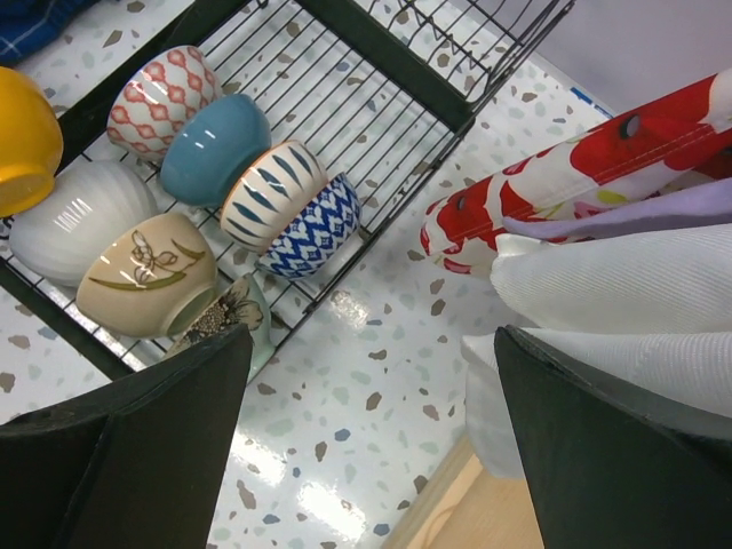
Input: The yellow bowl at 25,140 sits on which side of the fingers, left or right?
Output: left
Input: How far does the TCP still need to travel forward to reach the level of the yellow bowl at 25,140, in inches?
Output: 6.7in
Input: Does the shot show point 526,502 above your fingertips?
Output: no
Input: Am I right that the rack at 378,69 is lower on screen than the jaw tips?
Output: no
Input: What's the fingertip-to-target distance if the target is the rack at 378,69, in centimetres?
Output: 43.5cm
